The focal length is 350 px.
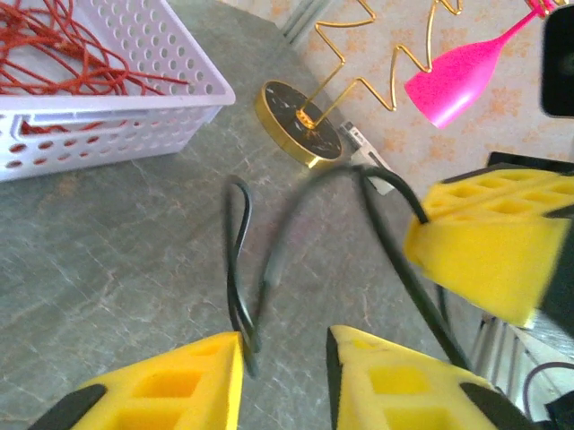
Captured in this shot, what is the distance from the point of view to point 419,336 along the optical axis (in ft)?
1.416

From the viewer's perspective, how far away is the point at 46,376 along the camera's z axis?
0.181 m

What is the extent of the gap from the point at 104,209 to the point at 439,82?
0.420m

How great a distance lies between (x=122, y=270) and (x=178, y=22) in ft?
0.715

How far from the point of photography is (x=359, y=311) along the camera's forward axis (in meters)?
0.383

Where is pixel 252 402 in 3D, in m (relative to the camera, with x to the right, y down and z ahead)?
(-0.021, 0.131, 0.246)

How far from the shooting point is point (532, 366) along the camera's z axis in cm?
60.9

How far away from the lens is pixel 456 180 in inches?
5.36

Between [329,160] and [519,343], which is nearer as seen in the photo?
[329,160]

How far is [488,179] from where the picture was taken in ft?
0.435

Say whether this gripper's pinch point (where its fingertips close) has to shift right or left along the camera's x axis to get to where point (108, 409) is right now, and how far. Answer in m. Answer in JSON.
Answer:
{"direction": "left", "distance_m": 0.030}

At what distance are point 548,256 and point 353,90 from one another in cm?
71.5

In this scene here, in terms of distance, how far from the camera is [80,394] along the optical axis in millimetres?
62

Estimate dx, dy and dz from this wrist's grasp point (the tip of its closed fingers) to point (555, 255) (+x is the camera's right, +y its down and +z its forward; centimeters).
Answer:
(7.3, -2.4, 0.1)

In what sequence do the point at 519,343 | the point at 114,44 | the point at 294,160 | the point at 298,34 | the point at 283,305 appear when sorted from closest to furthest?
1. the point at 283,305
2. the point at 114,44
3. the point at 294,160
4. the point at 519,343
5. the point at 298,34

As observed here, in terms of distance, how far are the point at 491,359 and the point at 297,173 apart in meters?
0.410

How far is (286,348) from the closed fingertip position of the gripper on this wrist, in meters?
0.212

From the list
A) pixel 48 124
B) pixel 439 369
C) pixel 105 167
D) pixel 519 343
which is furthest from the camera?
pixel 519 343

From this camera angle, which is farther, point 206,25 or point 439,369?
point 206,25

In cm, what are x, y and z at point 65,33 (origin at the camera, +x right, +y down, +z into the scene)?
(-18.7, -15.8, 30.2)

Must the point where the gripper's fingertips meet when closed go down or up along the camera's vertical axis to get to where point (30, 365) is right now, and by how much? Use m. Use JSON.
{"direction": "down", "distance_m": 0.042}

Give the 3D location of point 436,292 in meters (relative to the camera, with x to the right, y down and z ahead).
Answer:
(0.228, 0.114, 0.521)

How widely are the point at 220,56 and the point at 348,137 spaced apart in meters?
0.267

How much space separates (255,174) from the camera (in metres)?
0.399

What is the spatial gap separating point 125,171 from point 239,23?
45.7 cm

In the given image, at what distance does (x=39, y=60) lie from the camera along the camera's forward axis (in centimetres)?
28.5

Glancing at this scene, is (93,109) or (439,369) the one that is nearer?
(439,369)
